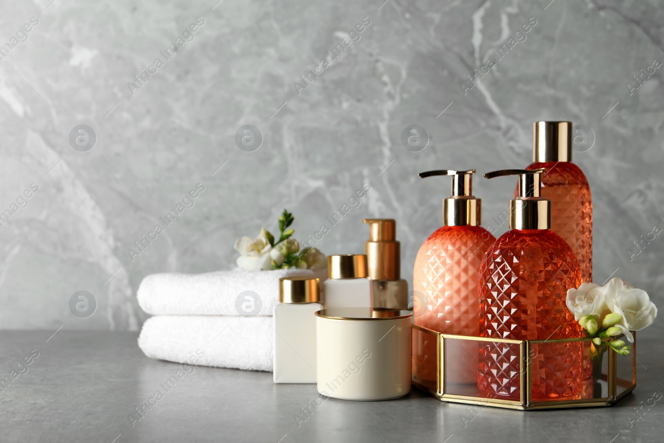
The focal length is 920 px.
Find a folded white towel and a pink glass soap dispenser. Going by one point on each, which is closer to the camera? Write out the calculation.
Folded white towel: pixel (216, 291), depth ≈ 89.6 cm
Pink glass soap dispenser: pixel (451, 281), depth ≈ 81.1 cm
Depths: 81.1 < 89.6
Closer to the camera: pink glass soap dispenser
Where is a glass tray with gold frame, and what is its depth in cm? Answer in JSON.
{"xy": [461, 370], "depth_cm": 78.4}
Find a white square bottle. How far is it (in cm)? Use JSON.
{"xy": [295, 330], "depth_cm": 82.9}
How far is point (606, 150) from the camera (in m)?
1.079
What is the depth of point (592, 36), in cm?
107.5
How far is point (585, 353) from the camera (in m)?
0.767
